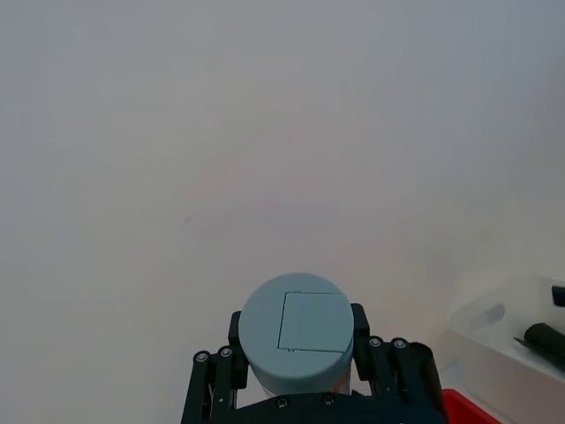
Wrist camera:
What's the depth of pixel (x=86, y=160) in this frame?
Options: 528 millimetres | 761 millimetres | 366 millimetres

366 millimetres

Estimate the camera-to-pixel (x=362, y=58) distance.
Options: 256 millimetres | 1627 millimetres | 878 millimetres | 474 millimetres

474 millimetres

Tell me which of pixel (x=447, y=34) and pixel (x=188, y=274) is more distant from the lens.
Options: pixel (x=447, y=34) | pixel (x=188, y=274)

pixel (x=447, y=34)

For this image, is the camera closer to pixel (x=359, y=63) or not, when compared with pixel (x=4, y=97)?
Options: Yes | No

No

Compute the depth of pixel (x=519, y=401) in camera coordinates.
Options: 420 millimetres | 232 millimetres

420 millimetres

